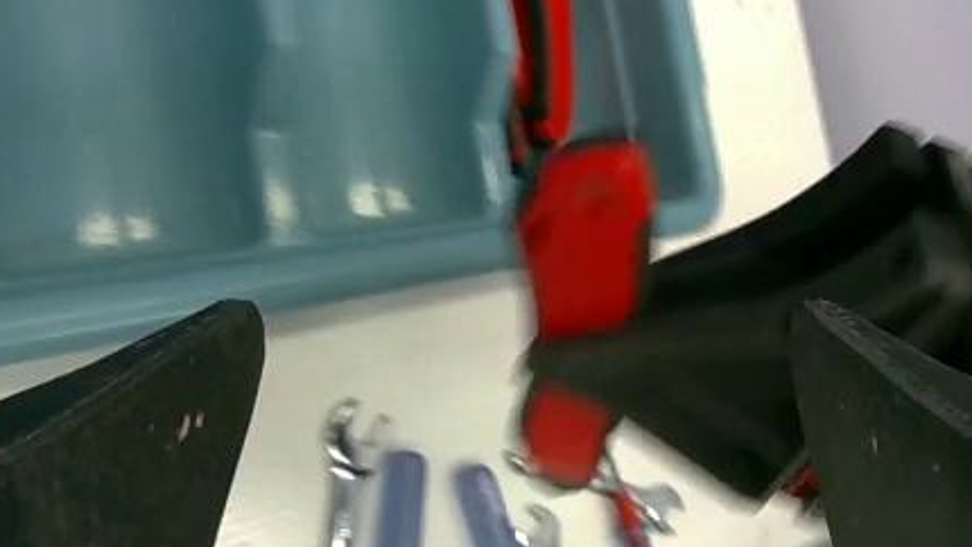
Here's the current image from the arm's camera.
Q1. vertically in the picture, does the wrench at x=353, y=457 go down or up to reach the tray at x=172, y=35?
[A] down [B] up
A1. [B] up

Q2. For a robot that picked up the wrench at x=353, y=457, which way would it carry it to reach the tray at x=172, y=35, left or right in the frame?
[A] right [B] left
A2. [B] left

Q3. If the gripper moves 50 centimetres straight forward, do its fingertips undershoot the position level with the tray at x=172, y=35?
[A] Yes [B] No
A3. [B] No

